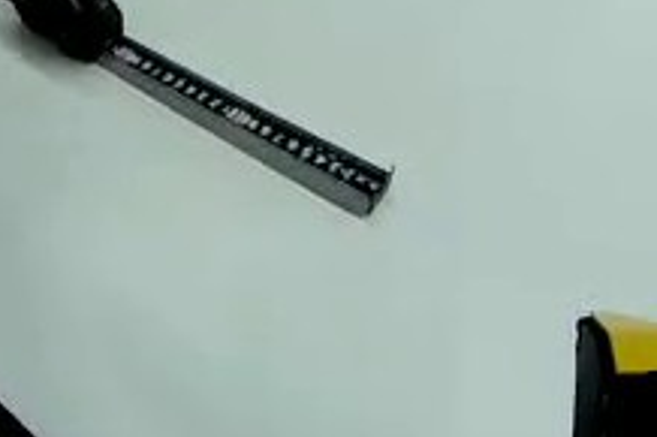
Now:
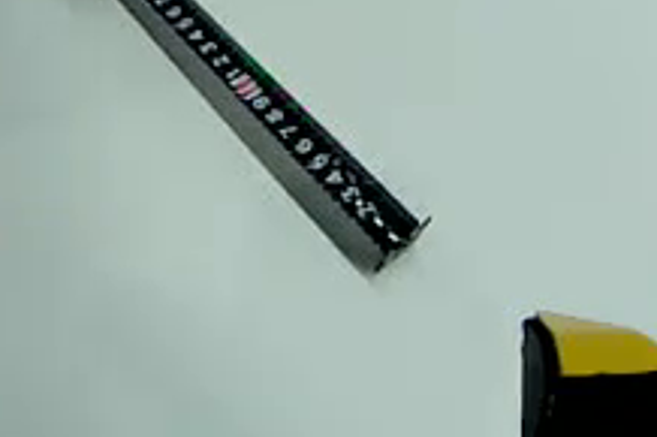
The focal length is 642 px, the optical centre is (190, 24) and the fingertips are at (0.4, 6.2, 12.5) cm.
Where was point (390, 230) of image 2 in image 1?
[371, 182]
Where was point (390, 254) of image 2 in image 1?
[375, 199]
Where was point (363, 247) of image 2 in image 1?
[356, 201]
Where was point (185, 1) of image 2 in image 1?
[173, 67]
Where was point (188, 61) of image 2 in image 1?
[191, 110]
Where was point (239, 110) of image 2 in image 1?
[243, 135]
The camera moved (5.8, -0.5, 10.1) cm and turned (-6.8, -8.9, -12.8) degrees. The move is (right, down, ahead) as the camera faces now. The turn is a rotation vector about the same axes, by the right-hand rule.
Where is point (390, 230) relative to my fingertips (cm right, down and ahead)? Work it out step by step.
In image 1: (371, 182)
Lens distortion: large, but it mostly cancels out here
Without the rotation = (371, 182) rotated by (6.8, 8.9, 12.8) degrees = (444, 158)
Parallax in y = 158 − 230 = -72 px
Pixels from centre = 158 − 24 = 134 px
Depth = (focal length × move down − pixels from centre × move ahead) ÷ parallax = (642 × (-0.5) − 134 × 10.1) ÷ (-72) = (-321 − 1353.4) ÷ (-72) = -1674.4 ÷ (-72) = 23.3 cm
Right of the camera ≈ 7.8 cm
Down from the camera ≈ 8.0 cm
Offset = (right, down, depth) − fingertips = (7.8, 8.0, 23.3) − (0.4, 6.2, 12.5) = (7.4, 1.8, 10.8) cm
Between the fingers? no
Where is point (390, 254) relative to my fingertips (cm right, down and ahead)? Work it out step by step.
In image 1: (375, 199)
Lens distortion: large, but it mostly cancels out here
Without the rotation = (375, 199) rotated by (6.8, 8.9, 12.8) degrees = (444, 175)
Parallax in y = 175 − 254 = -79 px
Pixels from centre = 175 − 24 = 151 px
Depth = (focal length × move down − pixels from centre × move ahead) ÷ parallax = (642 × (-0.5) − 151 × 10.1) ÷ (-79) = (-321 − 1525.1) ÷ (-79) = -1846.1 ÷ (-79) = 23.4 cm
Right of the camera ≈ 7.9 cm
Down from the camera ≈ 9.1 cm
Offset = (right, down, depth) − fingertips = (7.9, 9.1, 23.4) − (0.4, 6.2, 12.5) = (7.5, 2.9, 10.9) cm
Between the fingers? no
